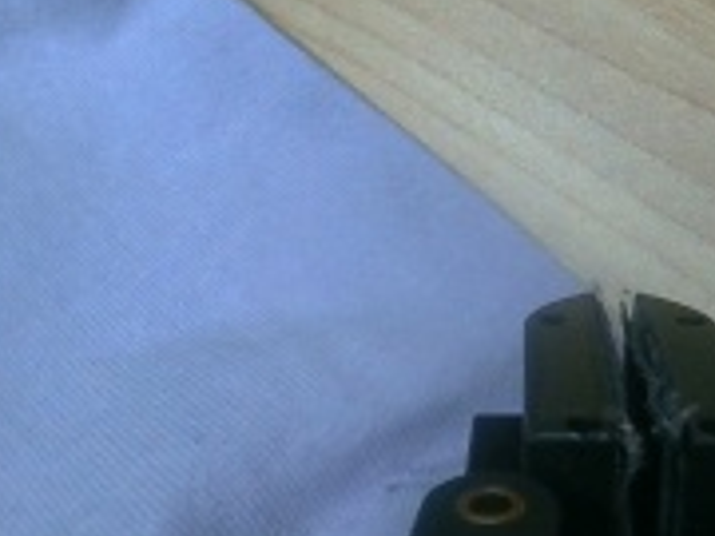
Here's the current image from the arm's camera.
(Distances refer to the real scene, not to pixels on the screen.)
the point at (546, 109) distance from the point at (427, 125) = 2 cm
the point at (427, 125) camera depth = 14 cm
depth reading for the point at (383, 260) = 12 cm
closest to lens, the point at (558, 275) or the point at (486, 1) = the point at (558, 275)
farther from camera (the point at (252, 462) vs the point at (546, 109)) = the point at (546, 109)
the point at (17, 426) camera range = 11 cm
